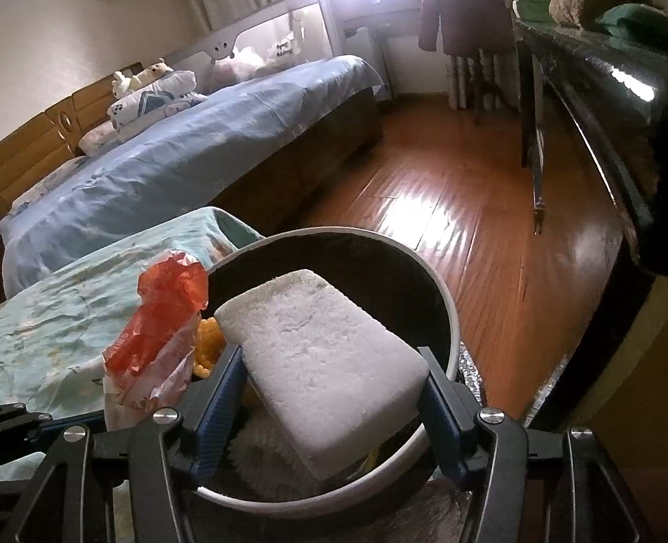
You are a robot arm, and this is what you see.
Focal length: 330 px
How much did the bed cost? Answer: The photo can't tell me that.
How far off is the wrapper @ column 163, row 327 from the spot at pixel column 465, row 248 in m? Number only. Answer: 0.956
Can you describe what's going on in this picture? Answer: A black gripper holds a white rectangular block over a round, open bin, with a crumpled red and white wrapper beside it. Behind them is a bedroom with a shiny reddish wood floor and a bed with a light blue cover. A dark, glossy piece of furniture stands on the right.
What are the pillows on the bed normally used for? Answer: Resting your head while sleeping.
